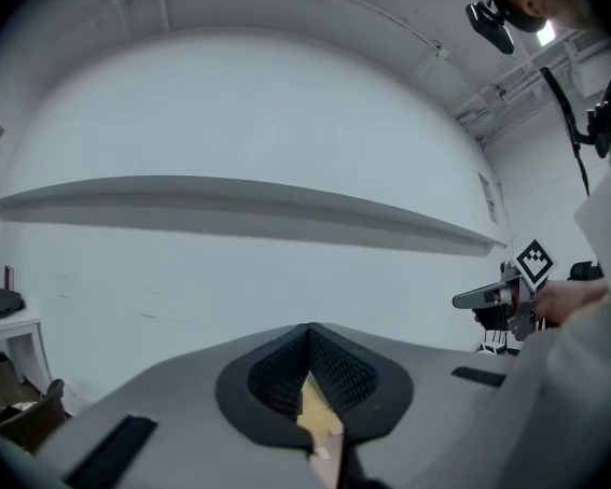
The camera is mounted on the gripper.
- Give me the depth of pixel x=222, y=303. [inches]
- 21.3in.
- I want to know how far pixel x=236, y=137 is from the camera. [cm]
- 47.1cm.
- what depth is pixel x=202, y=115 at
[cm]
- 44.4cm.
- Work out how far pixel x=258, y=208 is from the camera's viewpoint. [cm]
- 62.1cm.
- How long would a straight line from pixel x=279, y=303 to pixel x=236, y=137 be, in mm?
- 619mm.
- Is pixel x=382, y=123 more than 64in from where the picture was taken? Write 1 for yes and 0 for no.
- 0
